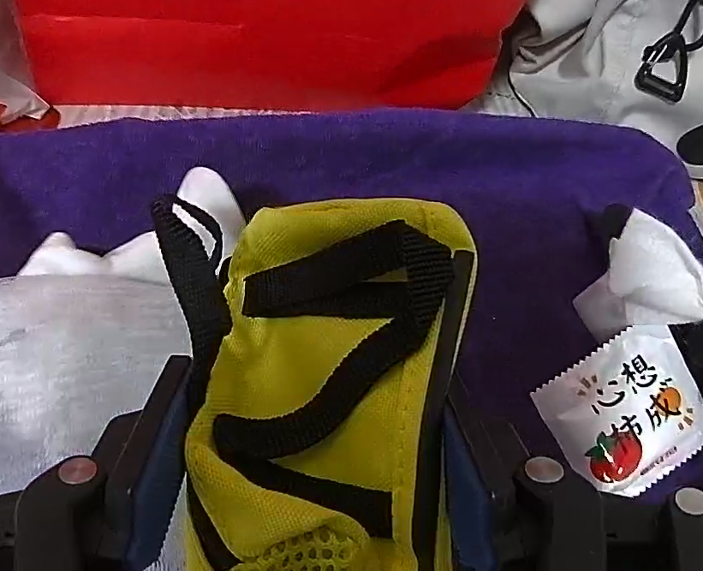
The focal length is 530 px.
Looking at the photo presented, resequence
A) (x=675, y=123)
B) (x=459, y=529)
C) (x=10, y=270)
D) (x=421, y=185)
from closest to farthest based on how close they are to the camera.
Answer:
(x=459, y=529) < (x=10, y=270) < (x=421, y=185) < (x=675, y=123)

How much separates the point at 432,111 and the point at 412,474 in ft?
0.540

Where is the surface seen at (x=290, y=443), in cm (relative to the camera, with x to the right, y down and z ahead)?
(-1.2, 3.3, 10.5)

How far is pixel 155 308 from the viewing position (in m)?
0.118

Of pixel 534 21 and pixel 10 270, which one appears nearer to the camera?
pixel 10 270

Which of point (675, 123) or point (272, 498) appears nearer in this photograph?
point (272, 498)

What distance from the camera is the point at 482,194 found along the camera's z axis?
0.792 ft

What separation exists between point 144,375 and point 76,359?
0.054ft

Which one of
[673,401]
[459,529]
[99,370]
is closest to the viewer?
[459,529]

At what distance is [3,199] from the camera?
0.506ft

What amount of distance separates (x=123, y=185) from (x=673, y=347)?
8.95 inches

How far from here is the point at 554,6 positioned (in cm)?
23.2

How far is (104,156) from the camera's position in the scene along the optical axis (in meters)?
0.172

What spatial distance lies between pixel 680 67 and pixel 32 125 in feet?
1.110

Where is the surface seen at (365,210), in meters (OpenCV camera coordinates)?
(0.003, -0.017, 0.116)

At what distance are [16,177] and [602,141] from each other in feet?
0.900

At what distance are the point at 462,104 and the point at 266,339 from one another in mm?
194

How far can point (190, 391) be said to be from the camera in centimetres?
10.4

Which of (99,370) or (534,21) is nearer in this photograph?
(99,370)

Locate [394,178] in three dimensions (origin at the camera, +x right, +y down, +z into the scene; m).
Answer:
(0.019, -0.046, 0.226)

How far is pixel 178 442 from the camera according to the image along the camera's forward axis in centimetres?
9.5

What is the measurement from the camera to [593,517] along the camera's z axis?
6.8 cm

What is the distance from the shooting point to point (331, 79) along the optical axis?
0.224 metres
